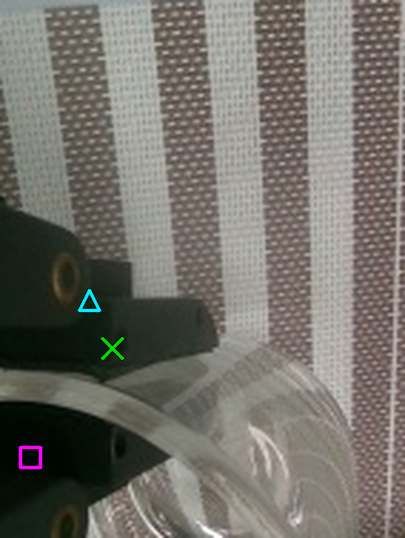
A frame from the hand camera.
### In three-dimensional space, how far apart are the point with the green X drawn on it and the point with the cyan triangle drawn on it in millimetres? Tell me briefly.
Straight line: 7 millimetres.

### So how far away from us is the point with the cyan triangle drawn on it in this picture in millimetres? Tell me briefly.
The point with the cyan triangle drawn on it sits about 81 millimetres away.

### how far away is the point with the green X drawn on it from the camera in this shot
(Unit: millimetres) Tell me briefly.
The point with the green X drawn on it sits about 80 millimetres away.

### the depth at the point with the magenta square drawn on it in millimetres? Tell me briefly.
Estimated at 80 millimetres.

